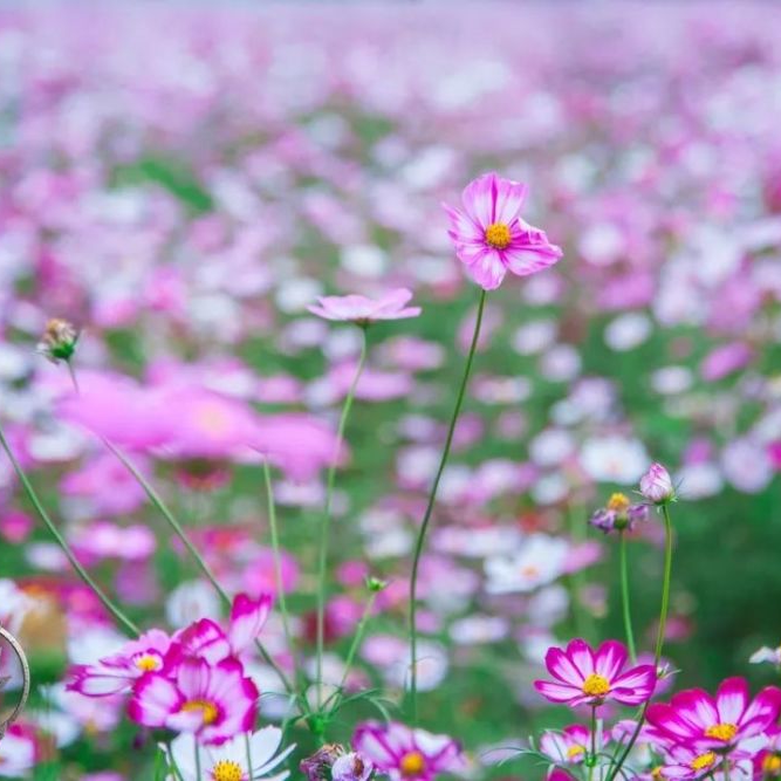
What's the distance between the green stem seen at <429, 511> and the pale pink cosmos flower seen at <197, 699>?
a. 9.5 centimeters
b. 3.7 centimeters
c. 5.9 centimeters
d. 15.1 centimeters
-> d.
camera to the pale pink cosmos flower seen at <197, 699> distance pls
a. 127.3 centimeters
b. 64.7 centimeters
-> b.
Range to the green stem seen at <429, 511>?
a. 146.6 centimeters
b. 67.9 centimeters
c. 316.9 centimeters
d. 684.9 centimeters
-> b.
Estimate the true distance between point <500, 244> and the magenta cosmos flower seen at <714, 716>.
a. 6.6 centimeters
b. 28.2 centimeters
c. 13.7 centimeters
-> b.
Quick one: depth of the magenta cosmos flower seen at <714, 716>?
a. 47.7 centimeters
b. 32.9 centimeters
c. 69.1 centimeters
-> c.
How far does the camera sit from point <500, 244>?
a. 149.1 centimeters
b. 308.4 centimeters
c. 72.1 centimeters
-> c.
